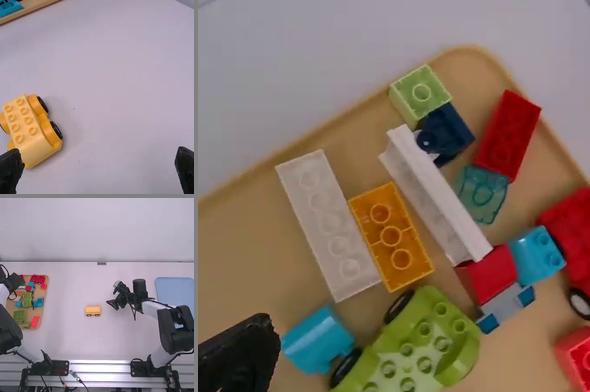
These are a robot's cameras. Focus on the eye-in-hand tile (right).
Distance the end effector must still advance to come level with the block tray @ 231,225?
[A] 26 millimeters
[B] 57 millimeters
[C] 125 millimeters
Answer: [C] 125 millimeters
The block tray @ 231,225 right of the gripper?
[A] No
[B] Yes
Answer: [A] No
